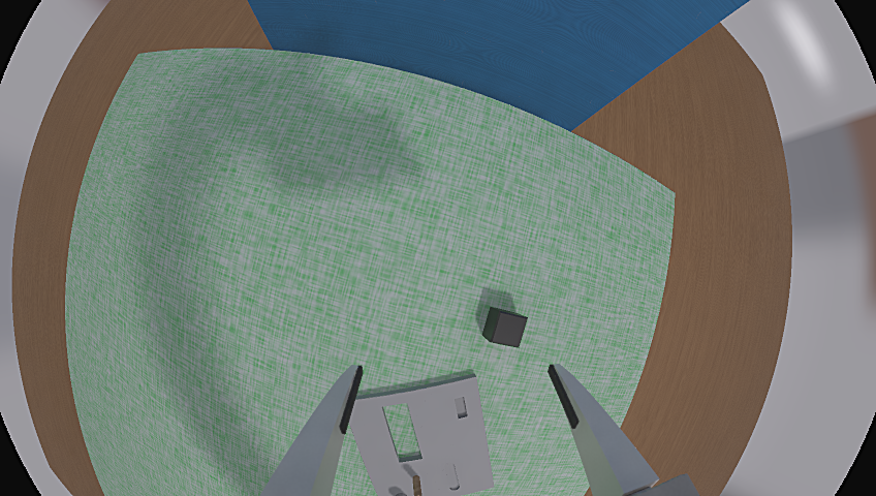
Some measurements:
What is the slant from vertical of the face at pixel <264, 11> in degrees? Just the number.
0
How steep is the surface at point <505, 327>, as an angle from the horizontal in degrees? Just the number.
0
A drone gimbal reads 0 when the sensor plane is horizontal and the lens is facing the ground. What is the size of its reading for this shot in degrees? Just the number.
8
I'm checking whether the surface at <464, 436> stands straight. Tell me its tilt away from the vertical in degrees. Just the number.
90
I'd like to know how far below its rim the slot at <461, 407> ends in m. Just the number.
0.005
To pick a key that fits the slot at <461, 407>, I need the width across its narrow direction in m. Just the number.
0.010
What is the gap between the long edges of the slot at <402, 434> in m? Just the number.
0.025
